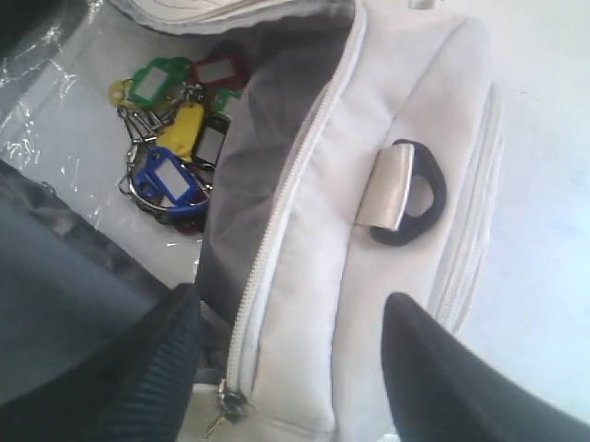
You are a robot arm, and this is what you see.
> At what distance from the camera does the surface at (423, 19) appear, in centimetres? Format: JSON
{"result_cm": 23.2}
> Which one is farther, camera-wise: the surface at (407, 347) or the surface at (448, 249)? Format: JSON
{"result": "surface at (448, 249)"}
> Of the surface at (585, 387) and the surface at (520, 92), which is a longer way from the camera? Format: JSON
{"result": "surface at (520, 92)"}
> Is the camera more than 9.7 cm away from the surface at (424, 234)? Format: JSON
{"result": true}
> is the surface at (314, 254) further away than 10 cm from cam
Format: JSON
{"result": true}
